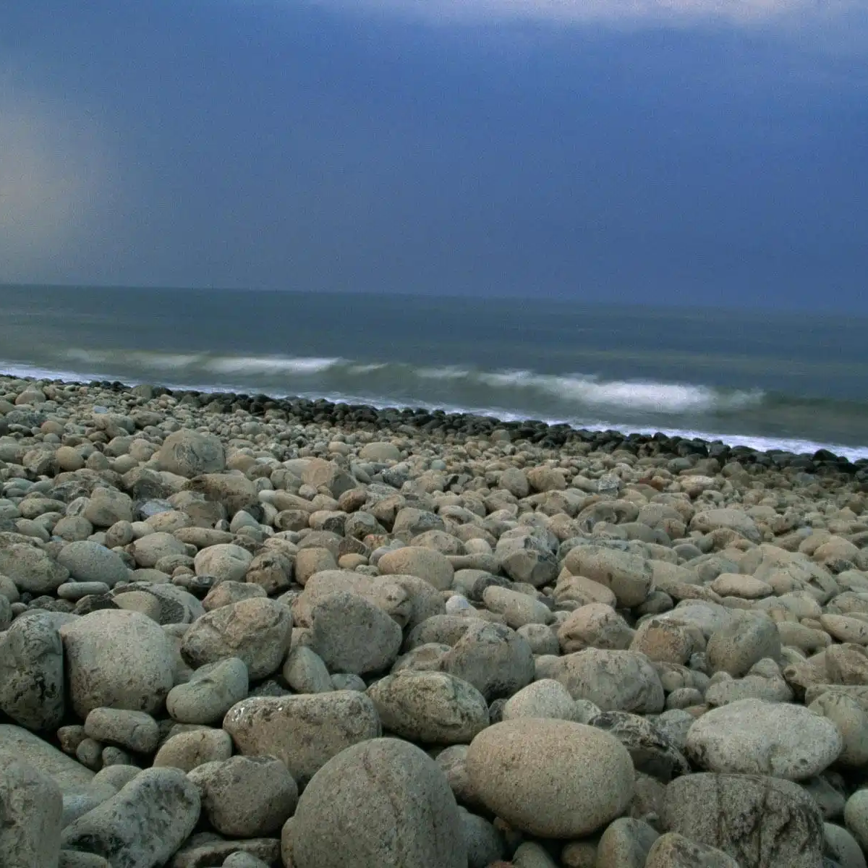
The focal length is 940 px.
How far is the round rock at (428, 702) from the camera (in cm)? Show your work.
Endpoints: (372, 702), (488, 708)
Physical span ≈ 28.2 cm
Span in pixels = √((488 − 372)² + (708 − 702)²) = 116 px
Depth = focal length × physical span ÷ span in pixels = 940 × 28.2 ÷ 116 = 228.5 cm
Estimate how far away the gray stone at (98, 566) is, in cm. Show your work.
Endpoints: (56, 559), (131, 571)
Physical span ≈ 26.3 cm
Span in pixels = √((131 − 56)² + (571 − 559)²) = 76 px
Depth = focal length × physical span ÷ span in pixels = 940 × 26.3 ÷ 76 = 325.3 cm
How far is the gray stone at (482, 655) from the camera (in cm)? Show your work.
Endpoints: (460, 637), (527, 684)
Physical span ≈ 23.1 cm
Span in pixels = √((527 − 460)² + (684 − 637)²) = 82 px
Depth = focal length × physical span ÷ span in pixels = 940 × 23.1 ÷ 82 = 264.8 cm
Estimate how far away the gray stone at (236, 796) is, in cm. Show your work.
Endpoints: (187, 777), (293, 778)
Physical span ≈ 21.4 cm
Span in pixels = √((293 − 187)² + (778 − 777)²) = 106 px
Depth = focal length × physical span ÷ span in pixels = 940 × 21.4 ÷ 106 = 189.8 cm
